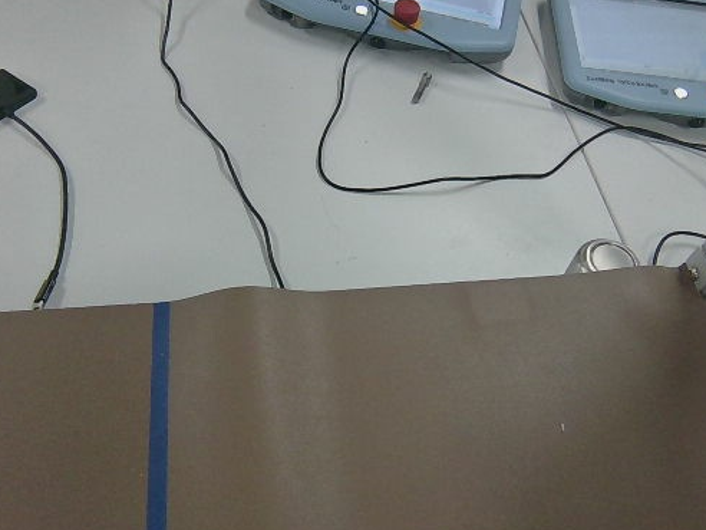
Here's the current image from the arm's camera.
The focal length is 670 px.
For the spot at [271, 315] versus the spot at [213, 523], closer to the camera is the spot at [213, 523].
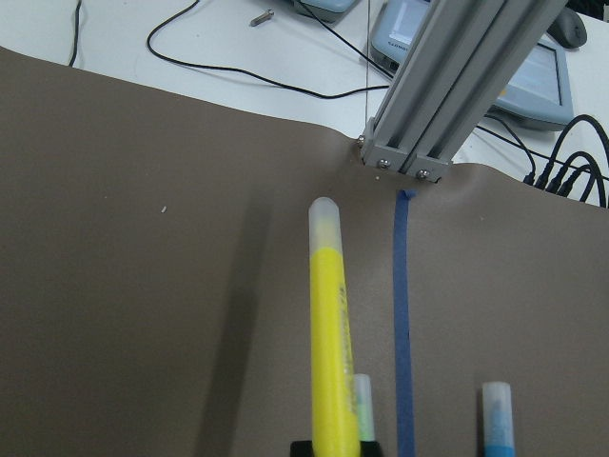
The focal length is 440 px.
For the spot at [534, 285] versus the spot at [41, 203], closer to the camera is the spot at [41, 203].
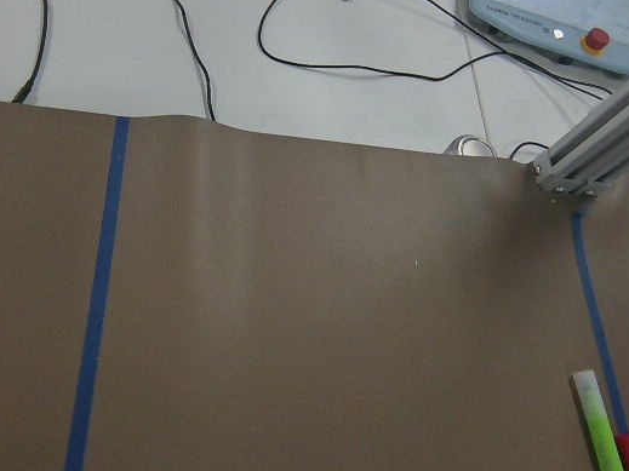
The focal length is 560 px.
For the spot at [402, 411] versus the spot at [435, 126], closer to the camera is the spot at [402, 411].
